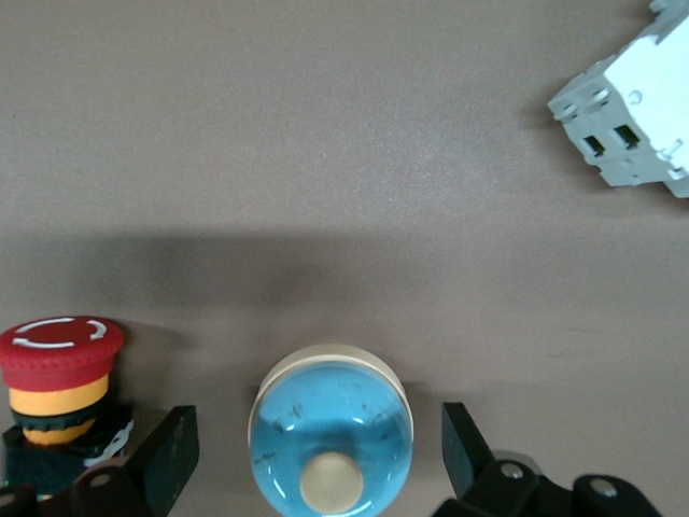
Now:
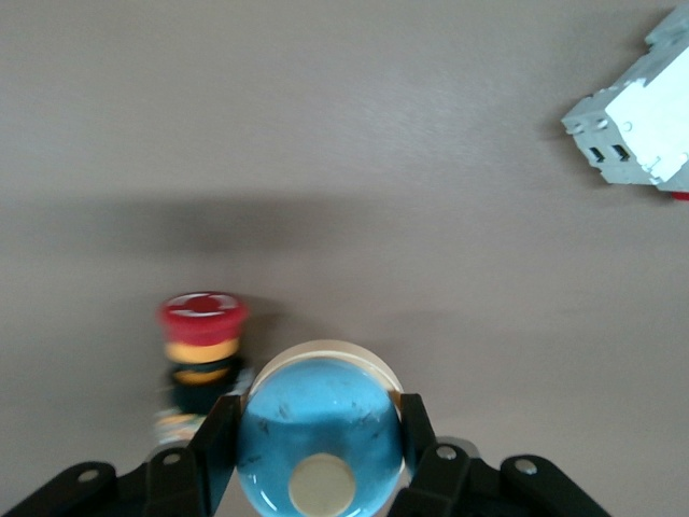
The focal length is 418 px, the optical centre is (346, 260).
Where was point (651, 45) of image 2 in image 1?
[659, 12]
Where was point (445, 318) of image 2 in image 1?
[400, 360]
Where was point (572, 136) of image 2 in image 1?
[561, 124]
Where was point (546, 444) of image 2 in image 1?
out of view
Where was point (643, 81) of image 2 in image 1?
[654, 38]
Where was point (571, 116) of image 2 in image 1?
[559, 96]
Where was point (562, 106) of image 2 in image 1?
[548, 86]
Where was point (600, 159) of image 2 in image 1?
[599, 153]
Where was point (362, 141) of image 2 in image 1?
[290, 125]
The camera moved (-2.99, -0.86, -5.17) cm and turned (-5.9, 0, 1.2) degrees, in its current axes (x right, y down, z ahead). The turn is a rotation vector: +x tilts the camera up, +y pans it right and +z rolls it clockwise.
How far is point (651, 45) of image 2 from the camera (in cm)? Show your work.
Match in image 1: (659, 12)
Lens distortion: small
Without the rotation = (659, 12) rotated by (5.9, 0, -1.2) degrees = (675, -57)
Shift in y = -57 − 45 = -102 px
Pixels from centre = -57 − 260 = -317 px
Depth = (focal length × move down − pixels from centre × move ahead) / shift = (418 × (-0.86) − (-317) × (-5.17)) / (-102) = (-359.48 − 1638.89) / (-102) = -1998.37 / (-102) = 19.6 cm
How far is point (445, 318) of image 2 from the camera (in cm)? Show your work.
Match in image 1: (400, 360)
Lens distortion: small
Without the rotation = (400, 360) rotated by (5.9, 0, -1.2) degrees = (401, 314)
Shift in x = 401 − 445 = -44 px
Pixels from centre = 401 − 346 = 55 px
Depth = (focal length × move right − pixels from centre × move ahead) / shift = (418 × (-2.99) − 55 × (-5.17)) / (-44) = (-1249.82 − (-284.35)) / (-44) = -965.47 / (-44) = 21.9 cm
